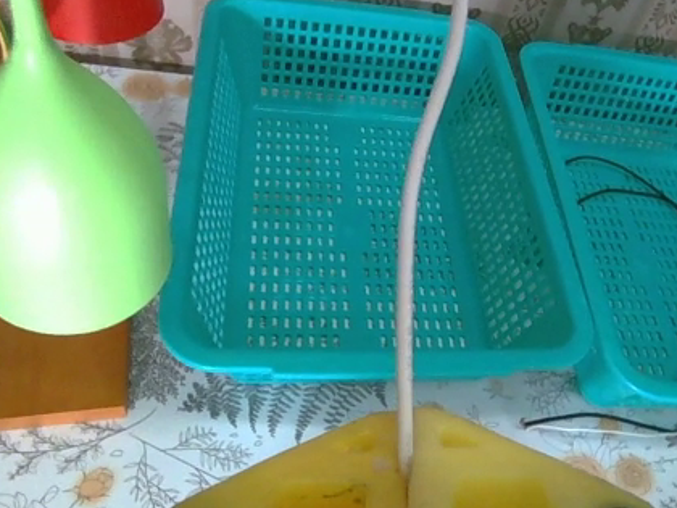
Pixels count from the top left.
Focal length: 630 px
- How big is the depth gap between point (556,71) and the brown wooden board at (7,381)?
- 16.1 cm.
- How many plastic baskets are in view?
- Two
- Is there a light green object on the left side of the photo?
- Yes, there is.
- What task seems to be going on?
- Cables seem to be getting picked up and placed into baskets.
